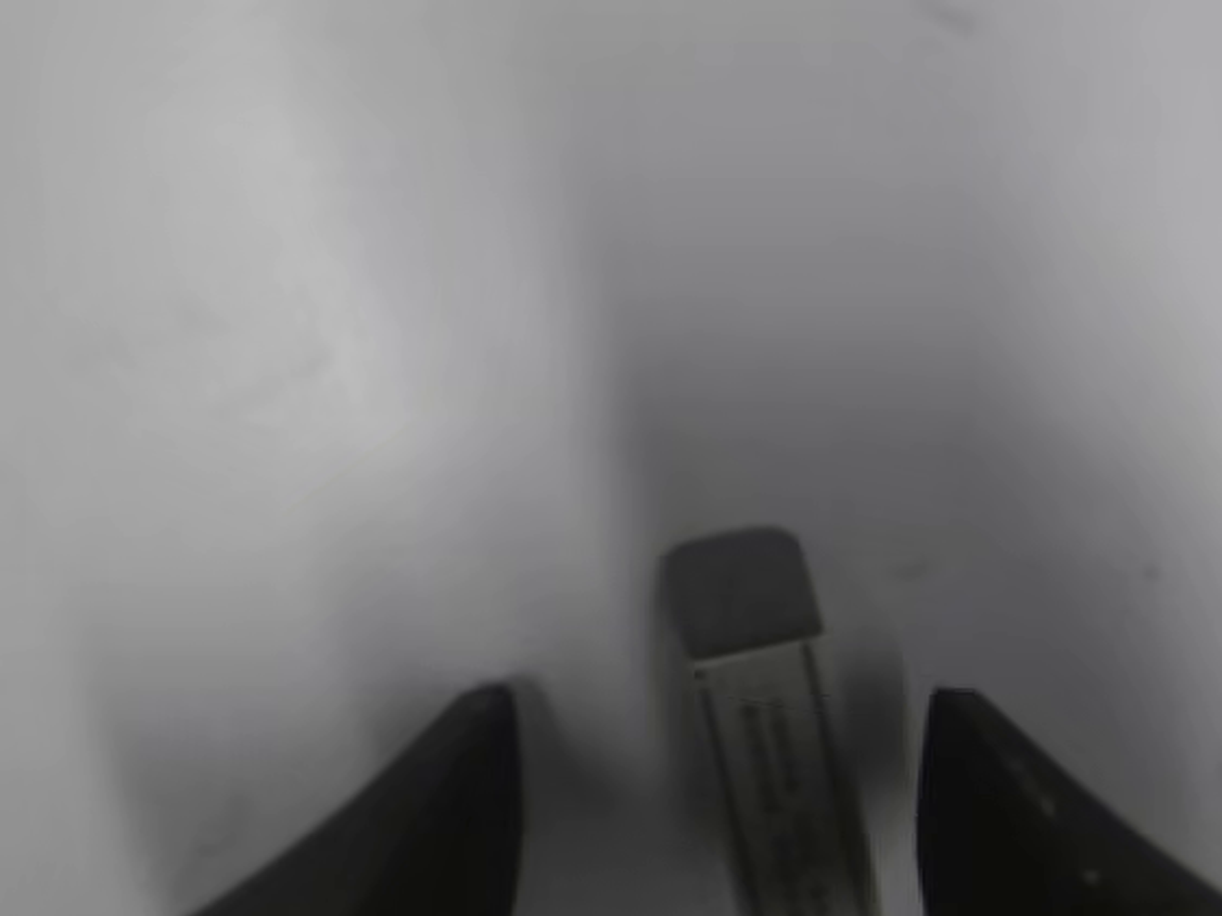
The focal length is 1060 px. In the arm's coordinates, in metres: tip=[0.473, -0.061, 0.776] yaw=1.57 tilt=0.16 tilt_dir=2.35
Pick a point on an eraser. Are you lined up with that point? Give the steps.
Eraser: pixel (778, 825)
Spot straight below the gripper: (714, 762)
Offset right in the image ≈ 0.007 m
Offset up in the image ≈ -0.007 m
Image right, in the arm's axes = (cos(yaw), sin(yaw)) = (cos(1.57), sin(1.57)) = (0.001, 1.000)
Image up, in the arm's axes = (-sin(yaw), cos(yaw)) = (-1.000, 0.001)
Move = offset right × image right + offset up × image up = 0.007 × (0.001, 1.000) + (-0.007) × (-1.000, 0.001) = (0.007, 0.007) m
New position = tip + move = (0.473, -0.061) + (0.007, 0.007) = (0.480, -0.054) m
Distance to move = √(0.007² + 0.007²) = 0.010 m
Lined up (within 0.02 m)? 0.010 < 0.02, so yes
